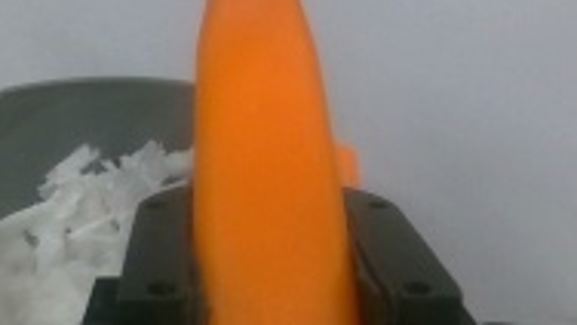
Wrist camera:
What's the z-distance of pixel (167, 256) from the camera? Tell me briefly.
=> From the lens, pixel (167, 256) is about 8.6cm away.
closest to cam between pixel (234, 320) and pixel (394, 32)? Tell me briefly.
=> Checking pixel (234, 320) against pixel (394, 32), the one with less depth is pixel (234, 320).
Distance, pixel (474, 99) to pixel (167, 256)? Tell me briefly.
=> Pixel (474, 99) and pixel (167, 256) are 15.6cm apart.
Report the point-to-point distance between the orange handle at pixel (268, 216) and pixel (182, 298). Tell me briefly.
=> The Euclidean distance from the orange handle at pixel (268, 216) to pixel (182, 298) measures 2.5cm.
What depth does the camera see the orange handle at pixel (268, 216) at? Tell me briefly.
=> Relative to the camera, the orange handle at pixel (268, 216) sits at a depth of 9.8cm.
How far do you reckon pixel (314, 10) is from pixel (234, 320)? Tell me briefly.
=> Pixel (234, 320) lies at a distance from pixel (314, 10) of about 18.0cm.
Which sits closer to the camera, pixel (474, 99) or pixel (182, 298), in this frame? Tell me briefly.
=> Checking pixel (474, 99) against pixel (182, 298), the one with less depth is pixel (182, 298).
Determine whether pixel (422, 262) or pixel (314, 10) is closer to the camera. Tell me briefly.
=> Of pixel (422, 262) and pixel (314, 10), the shallower in depth is pixel (422, 262).
